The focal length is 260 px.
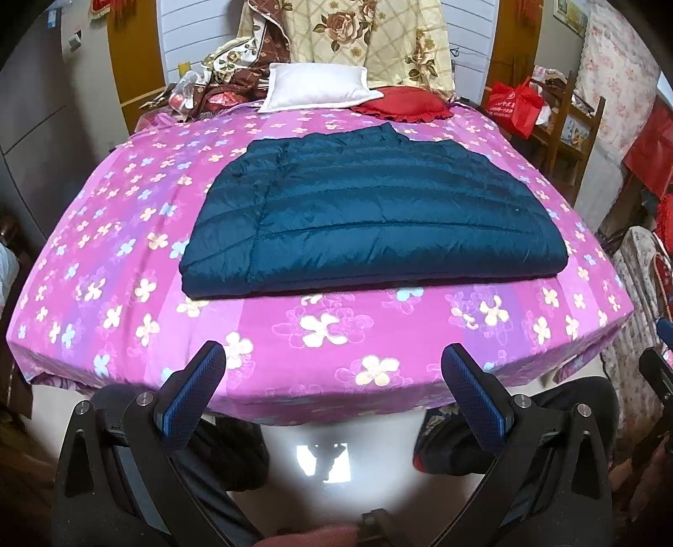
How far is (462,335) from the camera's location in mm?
270

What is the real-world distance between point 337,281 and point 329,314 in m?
0.039

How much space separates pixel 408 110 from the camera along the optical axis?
71.7 cm

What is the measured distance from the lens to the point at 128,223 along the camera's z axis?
0.377m

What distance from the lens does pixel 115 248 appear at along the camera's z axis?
0.336m

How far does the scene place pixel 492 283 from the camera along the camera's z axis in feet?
1.027

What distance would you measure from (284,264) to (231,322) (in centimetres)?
9.3

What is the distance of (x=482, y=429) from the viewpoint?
2.69 inches

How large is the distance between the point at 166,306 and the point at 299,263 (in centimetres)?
18.7

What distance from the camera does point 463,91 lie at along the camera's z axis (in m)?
1.050

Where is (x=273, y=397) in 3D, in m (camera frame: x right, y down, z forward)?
(-0.060, 0.123, 0.236)

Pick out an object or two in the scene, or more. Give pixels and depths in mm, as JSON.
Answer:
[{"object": "pink flowered bed", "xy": [328, 337], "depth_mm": 272}]

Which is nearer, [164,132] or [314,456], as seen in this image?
[314,456]

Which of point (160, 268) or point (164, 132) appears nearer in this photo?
point (160, 268)

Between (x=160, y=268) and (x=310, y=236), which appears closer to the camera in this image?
(x=310, y=236)

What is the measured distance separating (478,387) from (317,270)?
0.704 feet

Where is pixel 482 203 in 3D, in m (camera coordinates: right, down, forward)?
(0.202, -0.098, 0.299)

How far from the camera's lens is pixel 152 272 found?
309mm
